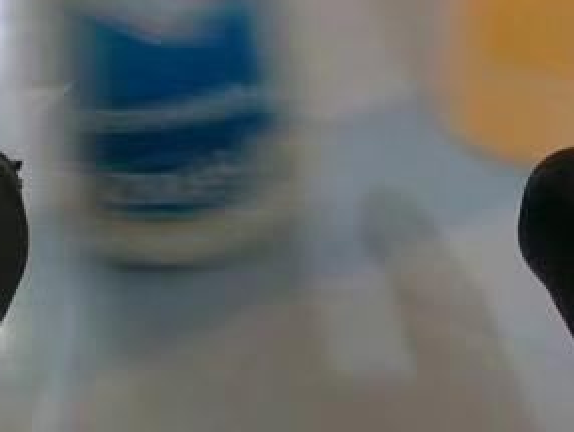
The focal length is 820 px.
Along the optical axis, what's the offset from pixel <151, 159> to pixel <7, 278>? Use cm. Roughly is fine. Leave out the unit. -8
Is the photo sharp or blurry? Most of the photo is very blurry.
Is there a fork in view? No, no fork can be seen.
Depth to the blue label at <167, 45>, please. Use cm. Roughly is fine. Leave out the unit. 16
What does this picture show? A blurry close-up shows a pale container with a blue label, part of a yellow-orange object, and a pale surface, with dark gripper tips at the left and right edges.
